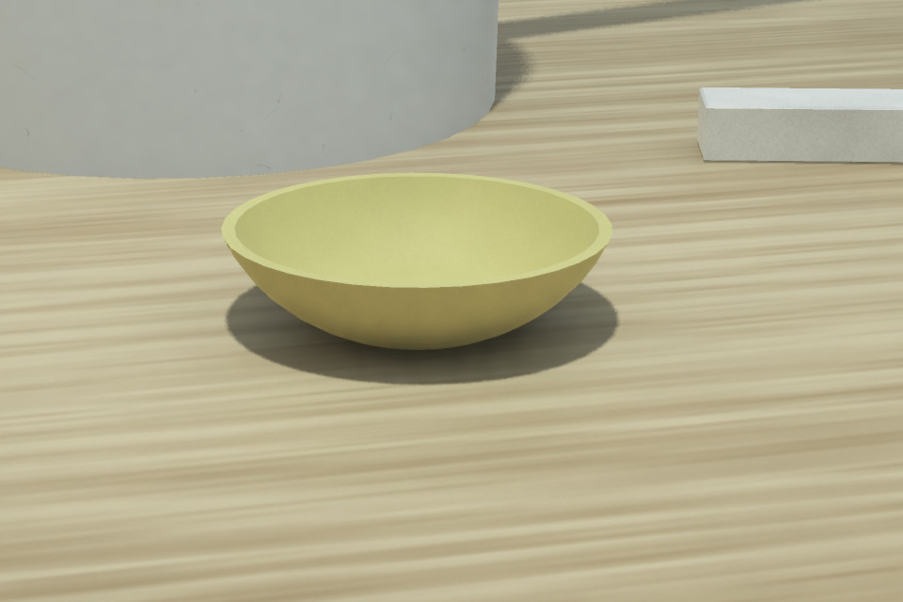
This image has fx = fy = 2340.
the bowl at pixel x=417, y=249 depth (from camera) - 56.3 cm
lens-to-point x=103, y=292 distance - 55.5 cm
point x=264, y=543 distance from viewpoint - 42.2 cm
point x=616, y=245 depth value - 59.2 cm
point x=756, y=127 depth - 66.3 cm
